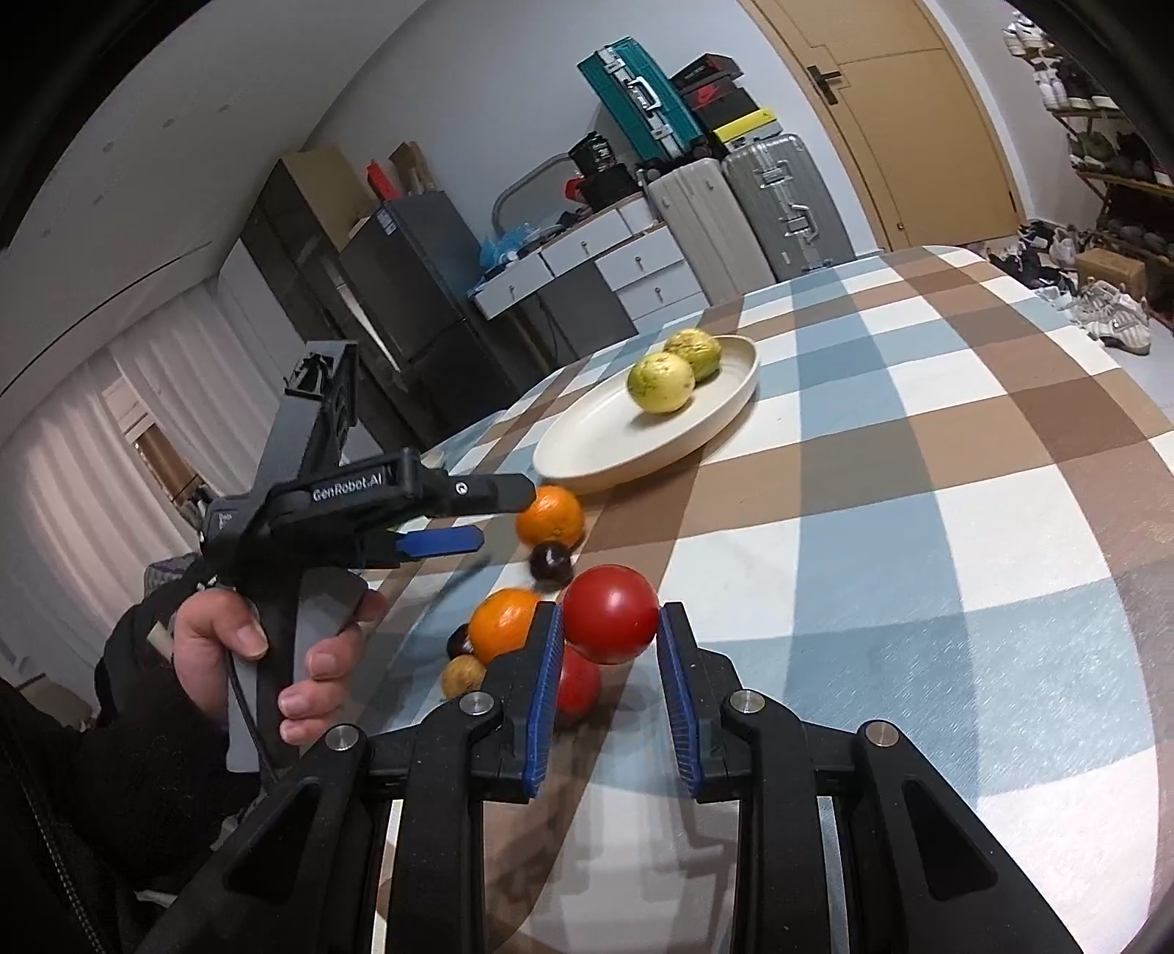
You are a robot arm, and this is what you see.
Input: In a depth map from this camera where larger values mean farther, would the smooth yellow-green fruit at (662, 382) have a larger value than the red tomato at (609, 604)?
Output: yes
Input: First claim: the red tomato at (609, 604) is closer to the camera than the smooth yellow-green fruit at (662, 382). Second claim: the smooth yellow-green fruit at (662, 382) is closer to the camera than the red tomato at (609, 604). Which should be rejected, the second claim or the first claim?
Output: the second claim
